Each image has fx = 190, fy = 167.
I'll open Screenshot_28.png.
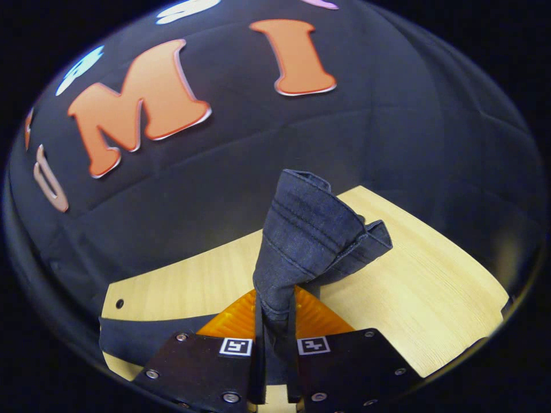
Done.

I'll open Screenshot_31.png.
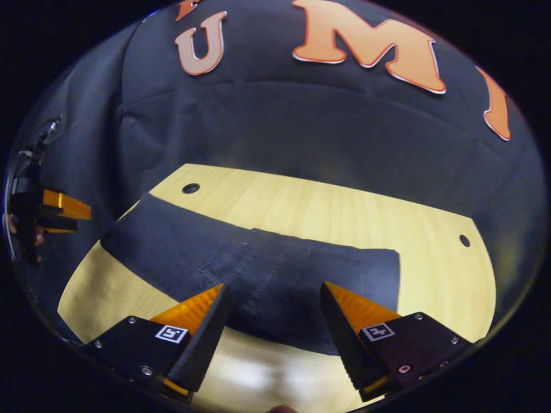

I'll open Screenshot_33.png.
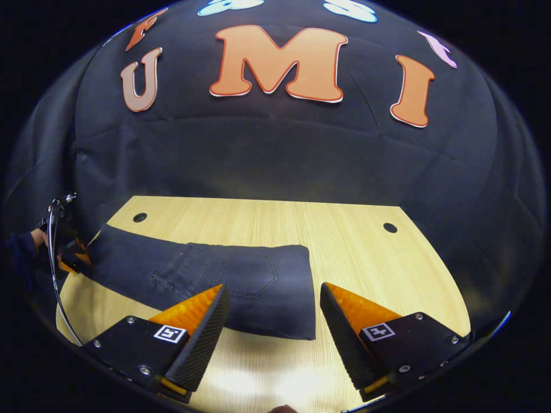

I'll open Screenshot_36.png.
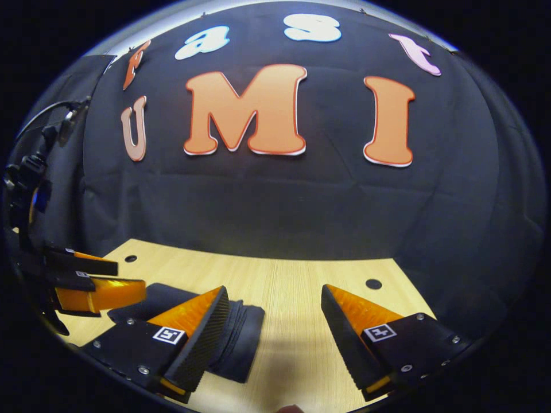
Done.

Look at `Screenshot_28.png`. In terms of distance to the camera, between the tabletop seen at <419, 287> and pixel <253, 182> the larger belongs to pixel <253, 182>.
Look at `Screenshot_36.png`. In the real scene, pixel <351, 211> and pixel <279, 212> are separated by 23 cm, point to point.
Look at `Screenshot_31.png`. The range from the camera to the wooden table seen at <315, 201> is 49 cm.
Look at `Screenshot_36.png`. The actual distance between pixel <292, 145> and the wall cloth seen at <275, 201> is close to 19 cm.
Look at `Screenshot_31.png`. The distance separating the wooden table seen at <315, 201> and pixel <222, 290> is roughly 40 cm.
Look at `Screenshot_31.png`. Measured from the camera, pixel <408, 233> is 39 cm away.
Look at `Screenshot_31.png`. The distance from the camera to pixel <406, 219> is 43 cm.
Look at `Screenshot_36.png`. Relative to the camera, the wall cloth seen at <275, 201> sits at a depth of 55 cm.
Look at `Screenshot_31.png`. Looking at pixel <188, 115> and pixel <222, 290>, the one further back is pixel <188, 115>.
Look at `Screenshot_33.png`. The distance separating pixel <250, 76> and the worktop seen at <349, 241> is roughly 60 cm.
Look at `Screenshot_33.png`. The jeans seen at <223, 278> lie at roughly 33 cm from the camera.
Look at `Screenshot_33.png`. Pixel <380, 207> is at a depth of 69 cm.
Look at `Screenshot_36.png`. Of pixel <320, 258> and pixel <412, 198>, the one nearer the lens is pixel <412, 198>.
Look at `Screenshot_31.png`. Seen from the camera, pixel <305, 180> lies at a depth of 57 cm.
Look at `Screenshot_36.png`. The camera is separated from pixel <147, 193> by 60 cm.
